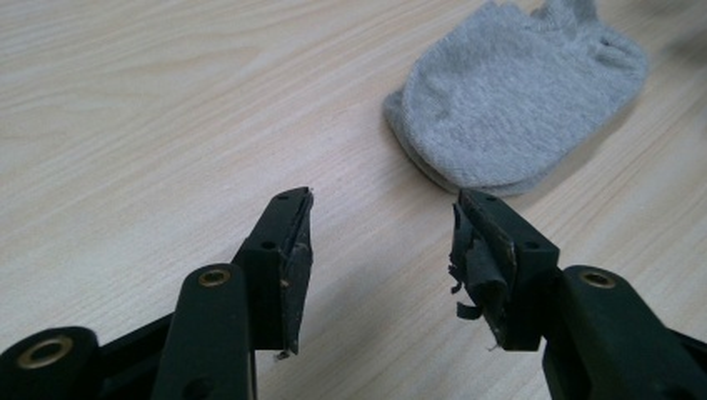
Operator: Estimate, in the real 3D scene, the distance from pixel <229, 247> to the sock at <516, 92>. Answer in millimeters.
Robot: 143 mm
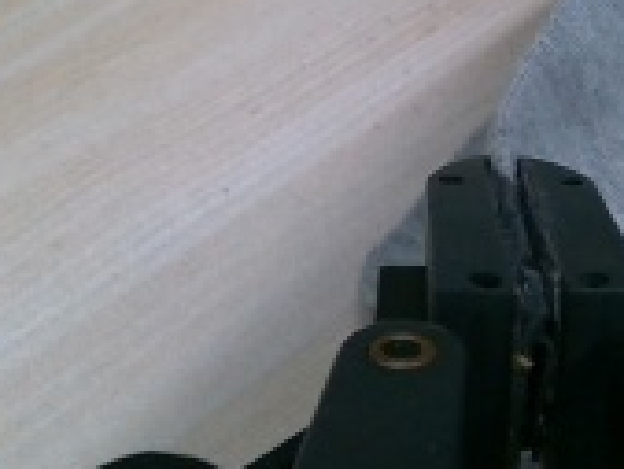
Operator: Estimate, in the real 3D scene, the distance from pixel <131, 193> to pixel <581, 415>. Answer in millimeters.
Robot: 110 mm
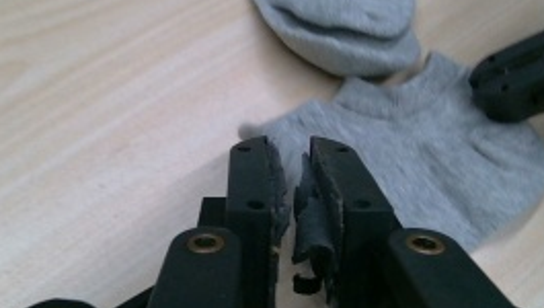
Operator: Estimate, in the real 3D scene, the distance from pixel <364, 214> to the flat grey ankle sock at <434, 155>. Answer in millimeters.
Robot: 119 mm
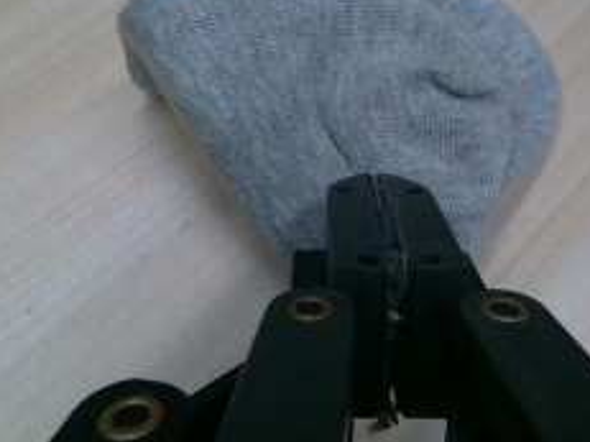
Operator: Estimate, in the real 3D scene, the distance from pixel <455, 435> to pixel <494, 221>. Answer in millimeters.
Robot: 52 mm
